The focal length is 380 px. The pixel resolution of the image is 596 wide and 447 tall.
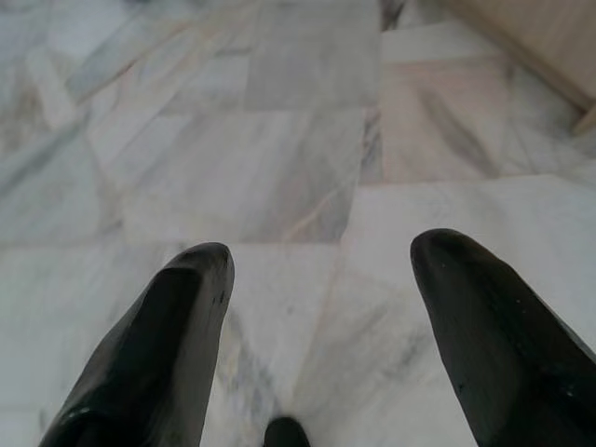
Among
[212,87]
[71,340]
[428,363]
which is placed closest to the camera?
[428,363]

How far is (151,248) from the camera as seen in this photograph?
0.788 metres

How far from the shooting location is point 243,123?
86.8 centimetres

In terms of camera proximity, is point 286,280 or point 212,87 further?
point 212,87

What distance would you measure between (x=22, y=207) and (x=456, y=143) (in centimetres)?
99.4

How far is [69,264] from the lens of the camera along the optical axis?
2.633 feet

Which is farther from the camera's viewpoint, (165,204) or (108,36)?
(108,36)

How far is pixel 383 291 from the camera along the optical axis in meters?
0.683

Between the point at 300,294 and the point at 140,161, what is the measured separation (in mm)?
491

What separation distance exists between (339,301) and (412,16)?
72.4cm

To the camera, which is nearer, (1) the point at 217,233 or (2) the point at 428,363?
(2) the point at 428,363

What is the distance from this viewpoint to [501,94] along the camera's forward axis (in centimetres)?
84.4

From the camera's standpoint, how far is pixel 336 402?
2.051ft

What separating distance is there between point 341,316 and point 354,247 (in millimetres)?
133

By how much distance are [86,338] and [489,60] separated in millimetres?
1060

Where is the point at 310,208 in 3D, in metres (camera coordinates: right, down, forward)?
(0.025, -0.027, 0.770)

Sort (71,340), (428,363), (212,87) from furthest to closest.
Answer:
1. (212,87)
2. (71,340)
3. (428,363)

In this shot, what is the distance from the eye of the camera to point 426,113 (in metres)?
0.834

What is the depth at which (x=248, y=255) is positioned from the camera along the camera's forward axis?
0.746m

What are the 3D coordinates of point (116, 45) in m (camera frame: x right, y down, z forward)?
(-0.492, -0.478, 1.008)

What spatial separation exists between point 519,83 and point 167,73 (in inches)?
33.34

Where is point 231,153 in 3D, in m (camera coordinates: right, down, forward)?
(-0.151, -0.154, 0.846)

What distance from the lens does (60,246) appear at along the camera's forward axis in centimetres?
82.1
